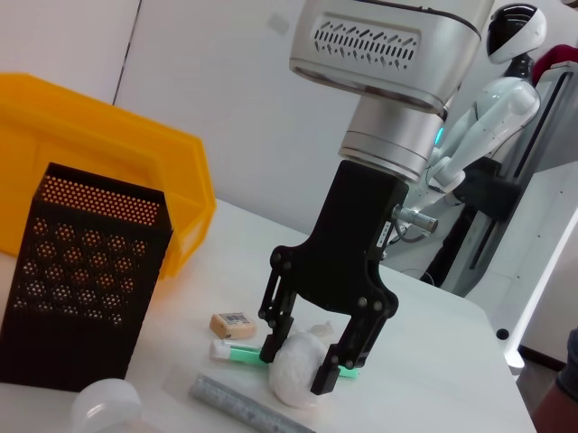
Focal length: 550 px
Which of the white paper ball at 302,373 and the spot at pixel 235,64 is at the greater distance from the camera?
The spot at pixel 235,64 is further.
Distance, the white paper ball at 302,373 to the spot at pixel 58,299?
Best guess: 160 millimeters.
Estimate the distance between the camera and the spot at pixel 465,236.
Somewhere near 2037 millimeters.
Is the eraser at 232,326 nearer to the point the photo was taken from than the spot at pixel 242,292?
yep
